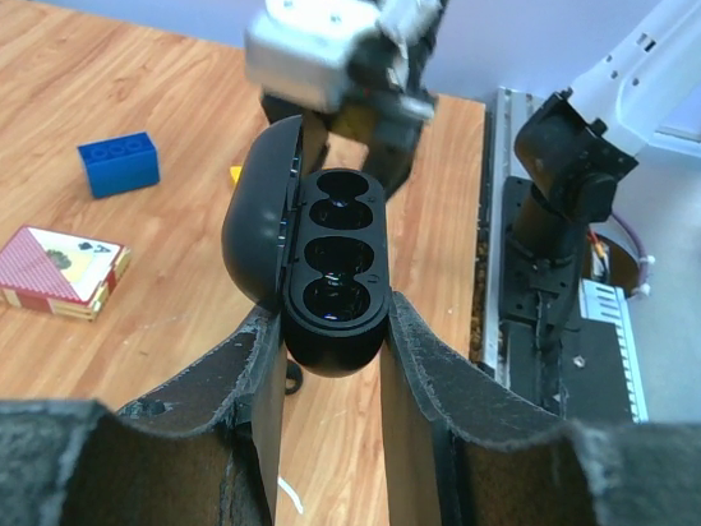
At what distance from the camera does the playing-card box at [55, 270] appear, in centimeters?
I'd say 42.6 cm.
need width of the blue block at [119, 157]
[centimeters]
Something like 6.2 cm.
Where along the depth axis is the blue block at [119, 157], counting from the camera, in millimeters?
Estimated at 499 mm.
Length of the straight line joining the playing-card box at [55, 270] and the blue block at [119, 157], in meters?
About 0.123 m.
